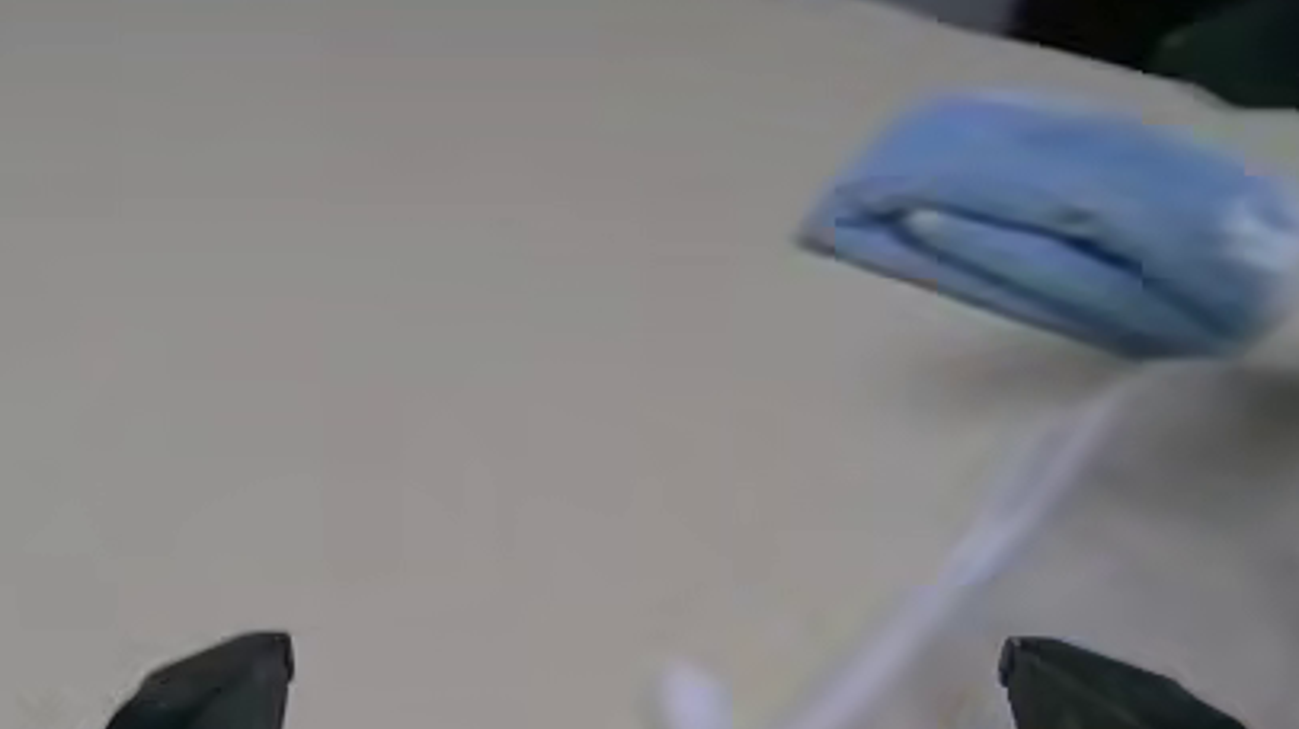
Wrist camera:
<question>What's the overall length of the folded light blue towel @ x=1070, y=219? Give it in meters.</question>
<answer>Around 0.172 m, longest side.</answer>
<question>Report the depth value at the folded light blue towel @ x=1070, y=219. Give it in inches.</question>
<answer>I'd say 19.7 in.</answer>
